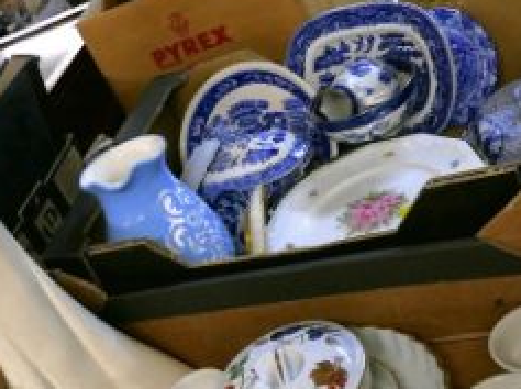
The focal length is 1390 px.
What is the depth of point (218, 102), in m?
1.58
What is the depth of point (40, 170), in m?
1.71
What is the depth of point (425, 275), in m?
1.21
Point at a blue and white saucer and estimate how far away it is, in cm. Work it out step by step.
Pixel: (381, 45)
Opposite edges: (302, 25), (453, 80)
Apparent span = sqrt((453 - 302)^2 + (80 - 25)^2) = 161 px
Actual span ≈ 16.8 cm
Distance = focal length * actual span / apparent span = 1390 * 16.8 / 161 = 145.0 cm
